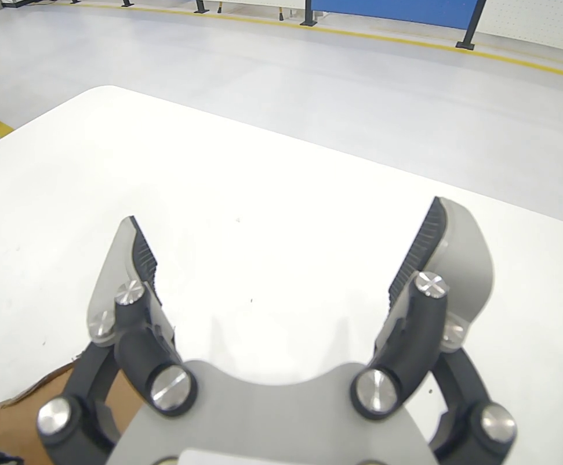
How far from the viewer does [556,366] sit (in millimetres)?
255

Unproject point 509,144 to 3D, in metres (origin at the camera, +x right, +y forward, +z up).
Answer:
(1.228, 1.464, 0.467)

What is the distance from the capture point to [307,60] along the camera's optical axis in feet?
6.96

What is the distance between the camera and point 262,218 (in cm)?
35.3

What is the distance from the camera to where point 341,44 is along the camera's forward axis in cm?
229.3

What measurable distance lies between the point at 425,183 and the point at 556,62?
283.1 cm

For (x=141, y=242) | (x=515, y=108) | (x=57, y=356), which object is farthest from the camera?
(x=515, y=108)

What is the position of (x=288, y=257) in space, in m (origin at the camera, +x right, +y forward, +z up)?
(0.010, 0.321, -0.027)

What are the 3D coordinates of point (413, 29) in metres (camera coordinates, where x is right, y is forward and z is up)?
(1.289, 2.466, 1.943)

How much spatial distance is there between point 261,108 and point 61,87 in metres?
1.77

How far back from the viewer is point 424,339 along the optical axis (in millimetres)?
67

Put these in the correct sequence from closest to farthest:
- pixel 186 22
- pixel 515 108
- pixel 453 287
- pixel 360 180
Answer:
pixel 453 287
pixel 360 180
pixel 515 108
pixel 186 22

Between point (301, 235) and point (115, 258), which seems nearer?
point (115, 258)

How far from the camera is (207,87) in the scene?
75.04 inches

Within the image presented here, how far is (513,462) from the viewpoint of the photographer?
0.22 meters

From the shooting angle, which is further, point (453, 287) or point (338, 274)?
point (338, 274)

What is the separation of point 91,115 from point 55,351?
45.4cm

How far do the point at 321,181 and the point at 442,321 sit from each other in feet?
1.09

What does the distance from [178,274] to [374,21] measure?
3.40 metres

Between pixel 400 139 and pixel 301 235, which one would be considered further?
pixel 400 139

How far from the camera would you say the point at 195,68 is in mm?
2111

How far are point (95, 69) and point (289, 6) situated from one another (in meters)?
2.03

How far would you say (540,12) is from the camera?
1.73 meters
